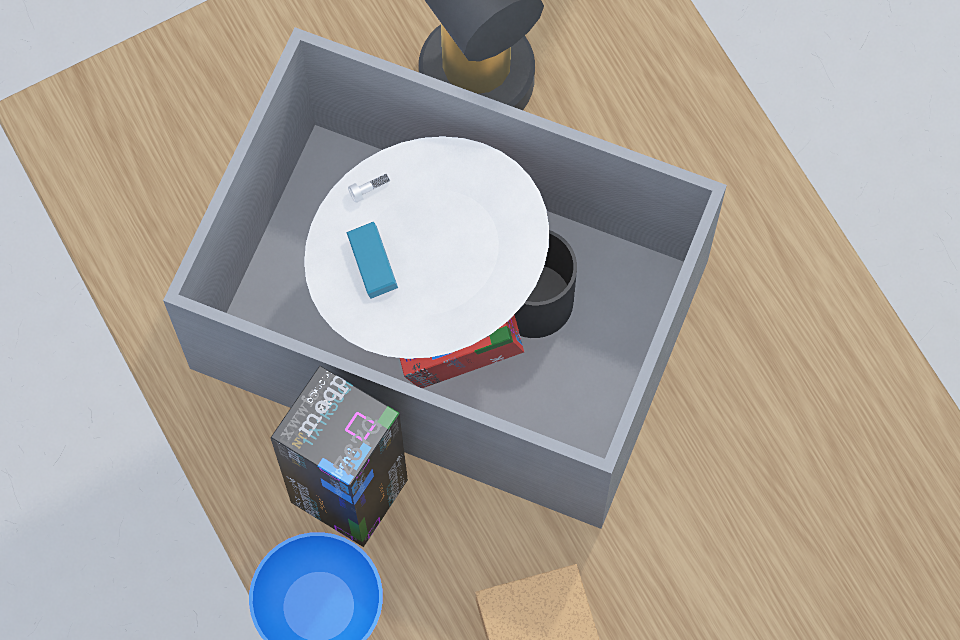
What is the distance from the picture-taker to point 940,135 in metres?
2.950

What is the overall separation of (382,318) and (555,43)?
36.9cm

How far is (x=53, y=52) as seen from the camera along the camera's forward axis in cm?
299.6

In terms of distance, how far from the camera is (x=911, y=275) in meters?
2.884

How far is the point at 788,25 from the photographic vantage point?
3006 millimetres

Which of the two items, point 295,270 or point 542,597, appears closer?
point 542,597

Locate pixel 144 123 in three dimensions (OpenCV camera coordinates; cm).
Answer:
(-30.1, -17.6, 202.4)

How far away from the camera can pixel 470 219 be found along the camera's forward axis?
72.85 inches

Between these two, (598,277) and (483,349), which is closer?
(483,349)

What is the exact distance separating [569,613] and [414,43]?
550 mm

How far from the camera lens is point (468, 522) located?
6.227 ft

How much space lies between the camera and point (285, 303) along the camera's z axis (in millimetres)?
1962

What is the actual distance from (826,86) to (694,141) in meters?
1.006

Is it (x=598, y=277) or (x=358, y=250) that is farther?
(x=598, y=277)

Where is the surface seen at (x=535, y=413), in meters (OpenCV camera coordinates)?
(0.047, 0.080, 1.927)

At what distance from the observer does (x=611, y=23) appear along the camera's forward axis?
2056 mm

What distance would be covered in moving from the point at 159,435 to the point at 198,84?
0.869 meters
